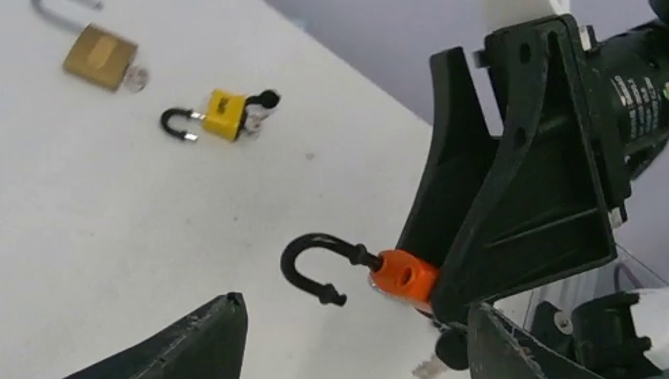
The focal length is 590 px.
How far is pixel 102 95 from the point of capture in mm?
601

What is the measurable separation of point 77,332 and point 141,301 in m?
0.055

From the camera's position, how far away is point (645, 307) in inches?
20.35

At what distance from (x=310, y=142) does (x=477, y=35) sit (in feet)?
0.848

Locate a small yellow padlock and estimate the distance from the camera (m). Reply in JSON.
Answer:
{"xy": [225, 115], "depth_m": 0.621}

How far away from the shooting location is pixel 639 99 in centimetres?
25.2

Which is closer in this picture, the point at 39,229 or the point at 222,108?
the point at 39,229

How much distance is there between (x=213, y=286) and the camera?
21.00 inches

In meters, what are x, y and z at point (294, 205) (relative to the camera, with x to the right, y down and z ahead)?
(-0.041, 0.017, 0.625)

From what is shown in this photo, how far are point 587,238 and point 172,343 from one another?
0.188 m

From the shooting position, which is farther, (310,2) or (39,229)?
(310,2)

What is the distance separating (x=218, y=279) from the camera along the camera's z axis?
1.770ft

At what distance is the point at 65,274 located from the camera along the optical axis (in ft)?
1.592

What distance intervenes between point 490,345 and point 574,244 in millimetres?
145

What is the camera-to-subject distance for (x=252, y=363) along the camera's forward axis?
507mm

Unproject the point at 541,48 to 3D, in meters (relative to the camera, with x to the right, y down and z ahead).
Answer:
(0.077, -0.052, 0.218)

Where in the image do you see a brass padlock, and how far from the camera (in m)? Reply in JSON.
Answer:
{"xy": [100, 52], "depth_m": 0.609}

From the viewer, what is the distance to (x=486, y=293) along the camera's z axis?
0.239 meters

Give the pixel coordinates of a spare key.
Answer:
[427, 370]
